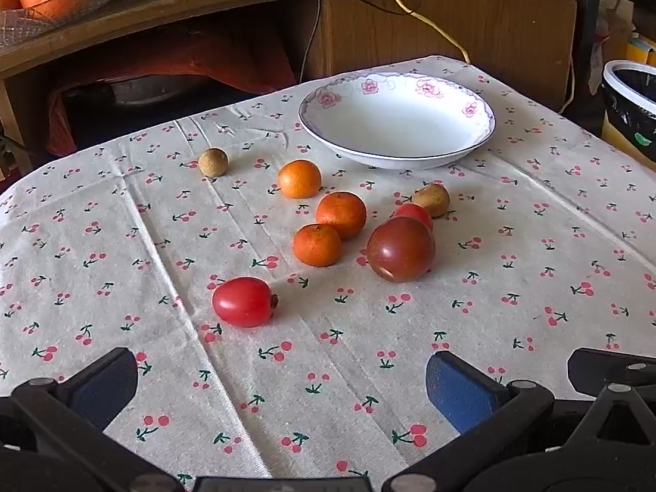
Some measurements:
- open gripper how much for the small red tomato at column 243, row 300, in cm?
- Approximately 3.5 centimeters.
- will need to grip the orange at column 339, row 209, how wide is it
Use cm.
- Approximately 3.2 centimeters.
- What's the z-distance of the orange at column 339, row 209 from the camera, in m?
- Approximately 0.282 meters.
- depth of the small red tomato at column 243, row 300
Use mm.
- Approximately 233 millimeters.
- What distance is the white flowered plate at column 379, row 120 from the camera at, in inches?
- Approximately 15.9 inches.
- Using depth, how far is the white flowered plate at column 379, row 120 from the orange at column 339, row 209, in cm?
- Approximately 16.5 centimeters.
